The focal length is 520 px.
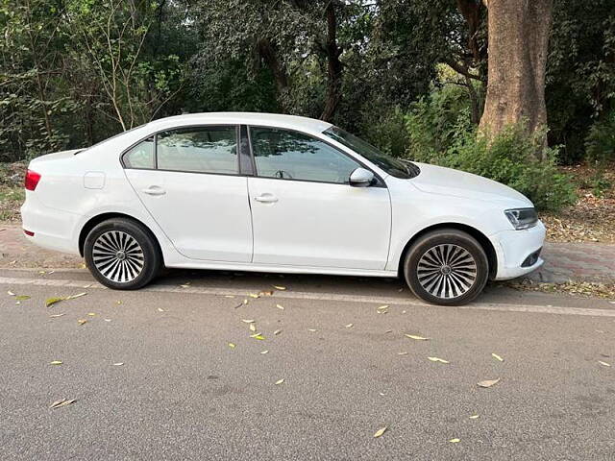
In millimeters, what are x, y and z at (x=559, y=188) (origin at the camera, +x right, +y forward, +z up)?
(3677, 7527, 609)

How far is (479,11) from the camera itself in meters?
13.4

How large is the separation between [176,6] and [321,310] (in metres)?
14.7

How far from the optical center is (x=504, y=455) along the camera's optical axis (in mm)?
2719

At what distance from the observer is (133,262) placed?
5.11 meters

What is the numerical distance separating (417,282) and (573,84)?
1153cm

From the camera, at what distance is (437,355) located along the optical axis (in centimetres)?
381

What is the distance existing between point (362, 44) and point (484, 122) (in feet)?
24.0

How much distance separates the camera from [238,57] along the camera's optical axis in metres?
13.0

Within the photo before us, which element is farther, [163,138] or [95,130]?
[95,130]

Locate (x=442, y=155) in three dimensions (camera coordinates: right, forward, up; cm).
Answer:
(229, 877, 128)

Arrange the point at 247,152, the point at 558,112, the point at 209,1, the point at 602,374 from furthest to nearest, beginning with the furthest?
1. the point at 558,112
2. the point at 209,1
3. the point at 247,152
4. the point at 602,374

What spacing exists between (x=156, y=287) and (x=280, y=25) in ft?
27.0

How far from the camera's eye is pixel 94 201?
5.01m

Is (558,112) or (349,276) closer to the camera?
(349,276)

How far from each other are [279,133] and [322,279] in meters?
1.62

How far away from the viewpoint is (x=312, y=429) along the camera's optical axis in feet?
9.66

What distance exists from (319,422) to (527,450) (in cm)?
113

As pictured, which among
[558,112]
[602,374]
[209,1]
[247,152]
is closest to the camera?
[602,374]

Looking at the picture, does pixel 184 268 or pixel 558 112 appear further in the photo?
pixel 558 112

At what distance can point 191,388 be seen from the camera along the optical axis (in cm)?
337

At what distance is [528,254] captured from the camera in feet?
15.5

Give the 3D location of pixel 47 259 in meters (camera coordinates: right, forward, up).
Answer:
(-3.09, 6.14, -0.35)
